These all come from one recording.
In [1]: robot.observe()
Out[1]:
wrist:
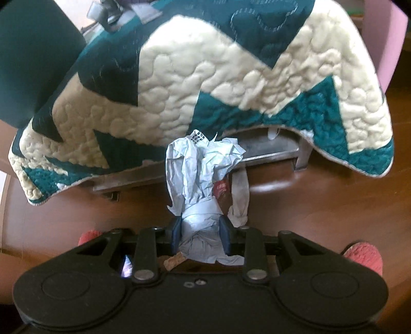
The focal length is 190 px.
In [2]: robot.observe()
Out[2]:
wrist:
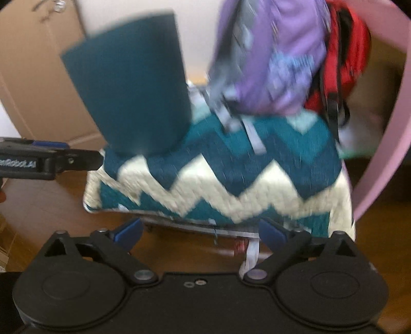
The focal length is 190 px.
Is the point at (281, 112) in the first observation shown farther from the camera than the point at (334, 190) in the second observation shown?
nope

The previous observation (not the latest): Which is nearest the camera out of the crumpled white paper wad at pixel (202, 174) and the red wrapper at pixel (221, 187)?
crumpled white paper wad

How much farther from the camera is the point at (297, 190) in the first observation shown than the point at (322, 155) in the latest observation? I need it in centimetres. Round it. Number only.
6

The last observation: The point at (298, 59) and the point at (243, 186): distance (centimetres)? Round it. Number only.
30

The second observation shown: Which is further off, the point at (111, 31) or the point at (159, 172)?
point at (159, 172)

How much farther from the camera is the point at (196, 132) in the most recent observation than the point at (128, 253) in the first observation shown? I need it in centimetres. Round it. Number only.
37

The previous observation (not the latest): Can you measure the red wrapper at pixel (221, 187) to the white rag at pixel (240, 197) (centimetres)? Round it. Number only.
5

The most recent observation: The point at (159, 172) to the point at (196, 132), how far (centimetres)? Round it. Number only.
14

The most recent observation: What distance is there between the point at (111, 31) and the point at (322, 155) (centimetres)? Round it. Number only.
44

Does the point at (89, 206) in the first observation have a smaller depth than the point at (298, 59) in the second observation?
nope

